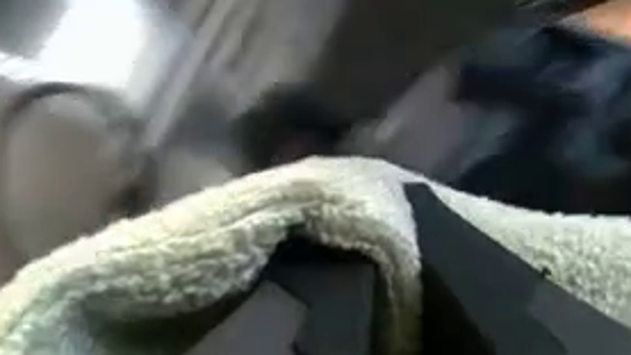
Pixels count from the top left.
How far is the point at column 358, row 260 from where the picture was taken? 80mm
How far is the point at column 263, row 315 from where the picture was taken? 69mm
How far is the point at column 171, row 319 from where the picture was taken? 72mm
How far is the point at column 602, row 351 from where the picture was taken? 62mm
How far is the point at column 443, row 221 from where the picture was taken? 91mm
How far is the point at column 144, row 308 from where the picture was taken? 71mm
